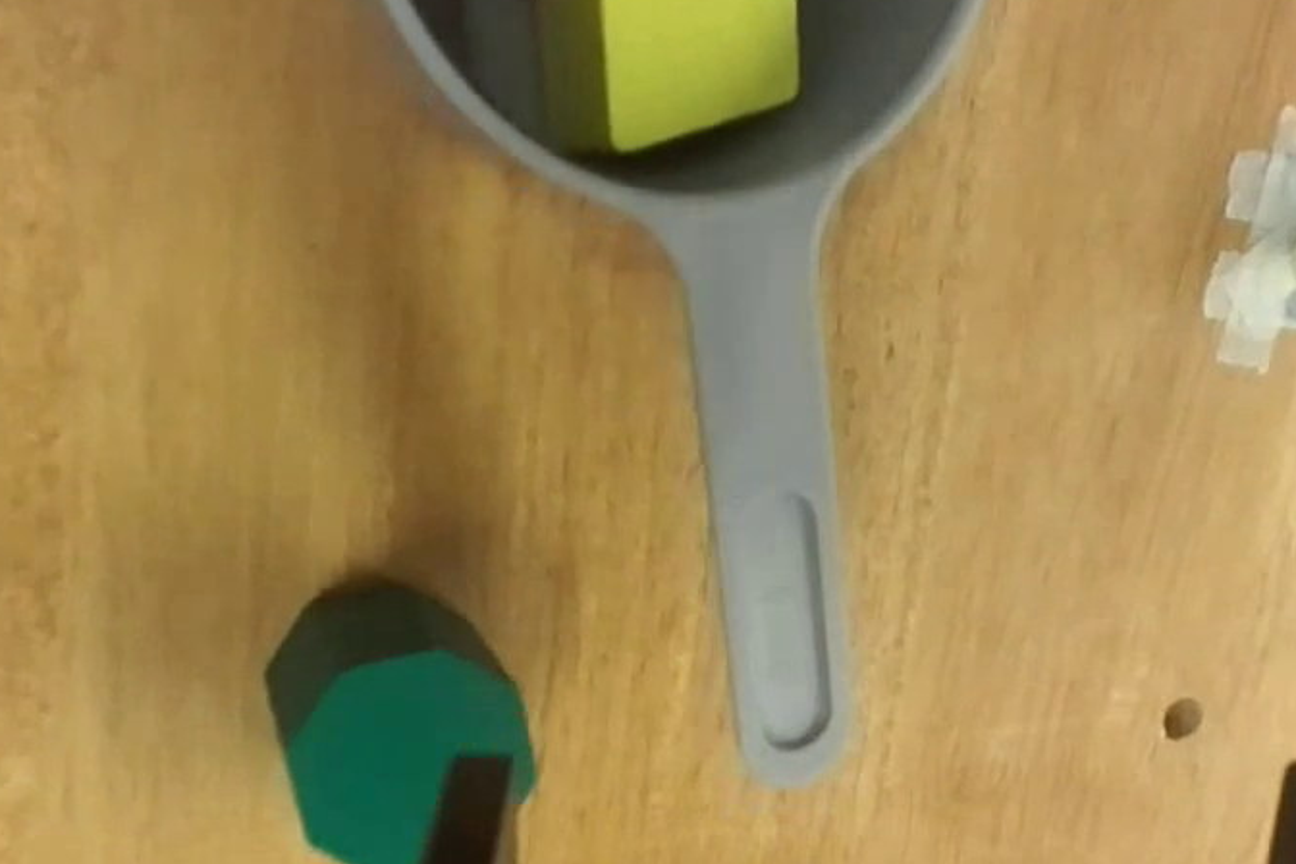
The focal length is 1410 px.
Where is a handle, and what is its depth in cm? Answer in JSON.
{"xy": [745, 245], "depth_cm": 18.5}
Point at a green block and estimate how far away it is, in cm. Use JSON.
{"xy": [394, 695], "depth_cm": 21.0}
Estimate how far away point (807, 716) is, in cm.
21.5
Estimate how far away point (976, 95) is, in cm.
25.1
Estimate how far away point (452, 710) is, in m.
0.213
